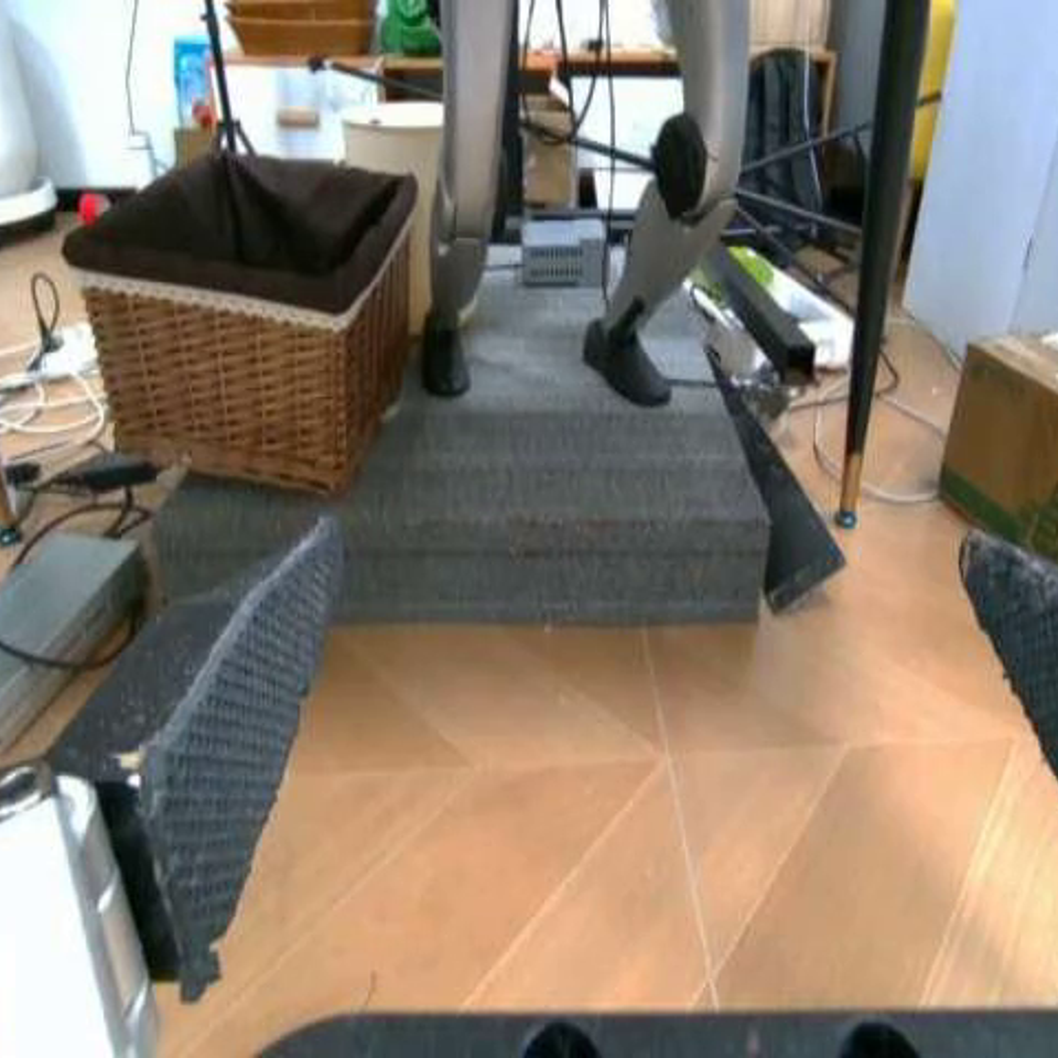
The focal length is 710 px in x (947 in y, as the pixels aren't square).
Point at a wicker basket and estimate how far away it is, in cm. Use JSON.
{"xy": [223, 384], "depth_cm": 85.3}
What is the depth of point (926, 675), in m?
0.855
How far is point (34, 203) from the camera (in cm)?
212.0
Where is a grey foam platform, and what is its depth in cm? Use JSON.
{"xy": [538, 497], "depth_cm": 91.8}
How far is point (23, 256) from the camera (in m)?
2.012
